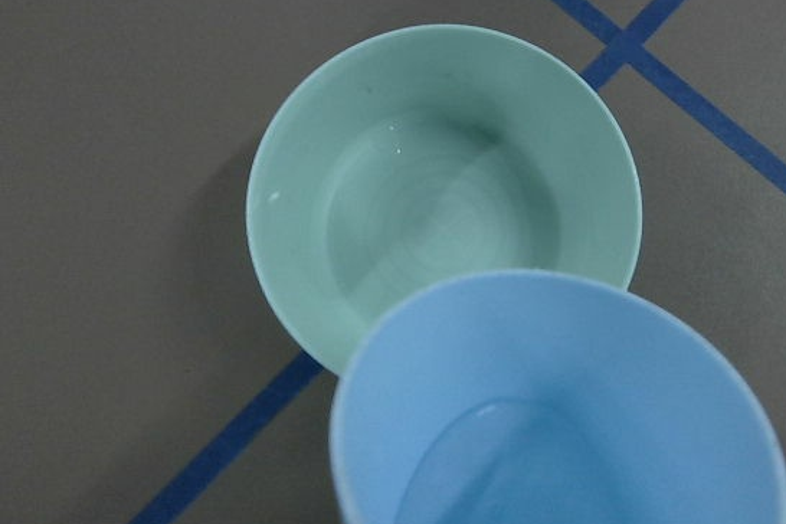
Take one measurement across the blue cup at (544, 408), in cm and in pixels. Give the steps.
True size: about 8.2 cm
Edge pixels: (334, 408), (760, 408)
Size in pixels = 760 - 334 = 426 px
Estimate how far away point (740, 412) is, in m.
0.131
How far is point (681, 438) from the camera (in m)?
0.139
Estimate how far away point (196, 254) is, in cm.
23.9
